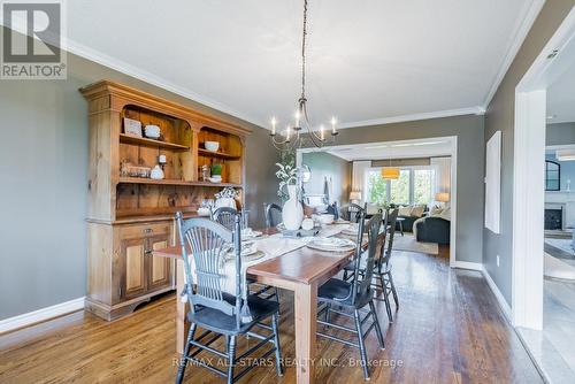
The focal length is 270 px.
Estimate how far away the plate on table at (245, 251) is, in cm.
176.8
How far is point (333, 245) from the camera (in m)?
2.008
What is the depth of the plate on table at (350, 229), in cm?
283.7
